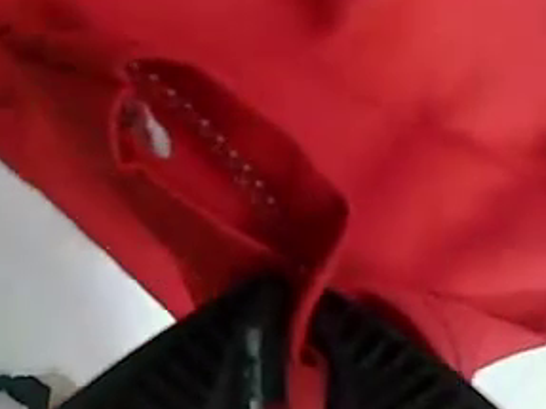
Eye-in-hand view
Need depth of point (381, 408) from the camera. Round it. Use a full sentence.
Relative to the camera, point (381, 408) sits at a depth of 0.10 m.
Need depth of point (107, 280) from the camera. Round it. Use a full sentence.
Relative to the camera, point (107, 280) sits at a depth of 0.24 m.
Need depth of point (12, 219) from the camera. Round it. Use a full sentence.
Relative to the camera, point (12, 219) sits at a depth of 0.23 m.
